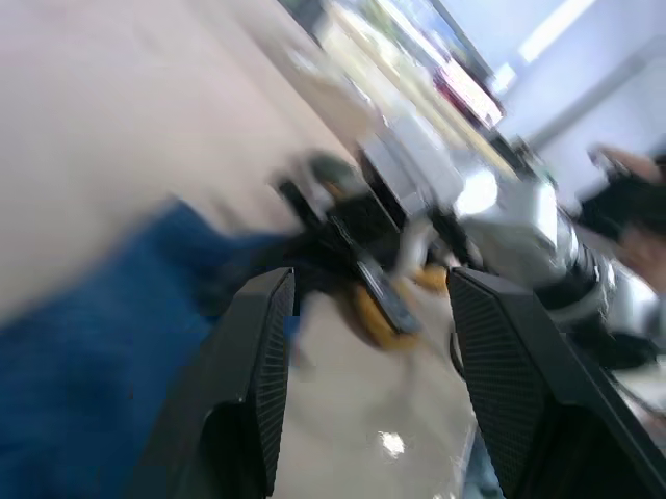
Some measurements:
### 37 cm: is the spot at pixel (298,334) farther than that from the camera? Yes or no?
no

### If you measured straight from the spot at pixel (298,334) to the spot at pixel (426,404) with a ruler, what would you get?
9.8 cm

### Is the spot at pixel (240,159) at a shallower depth than the spot at pixel (461,332)? Yes or no?
no

### How much farther off is the spot at pixel (364,82) than the spot at pixel (374,261)?
28.7 cm

### If I'm looking through this camera, how far away is the spot at pixel (426,404)?
25.4 cm

### What depth does the camera see the spot at pixel (440,450) at?
23.6 cm

### Find the real distance, not the image one, between the spot at pixel (364,82) and the spot at pixel (374,261).
35.7 cm

